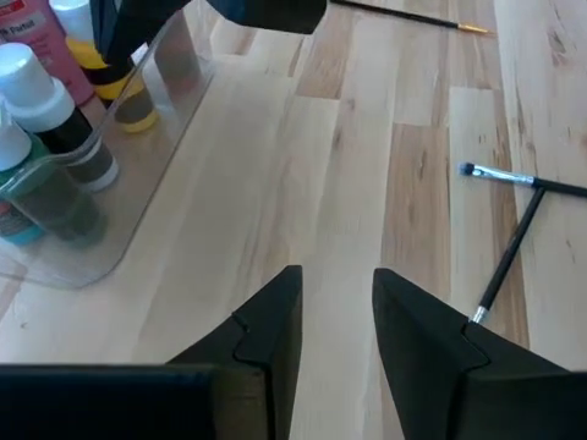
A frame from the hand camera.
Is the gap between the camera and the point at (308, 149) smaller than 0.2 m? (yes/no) No
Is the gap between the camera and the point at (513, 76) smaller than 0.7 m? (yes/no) Yes
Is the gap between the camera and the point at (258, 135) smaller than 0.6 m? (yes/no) Yes
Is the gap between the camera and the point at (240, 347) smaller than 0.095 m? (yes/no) Yes
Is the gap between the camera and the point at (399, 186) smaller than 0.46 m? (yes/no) Yes
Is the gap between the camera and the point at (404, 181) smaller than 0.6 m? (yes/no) Yes
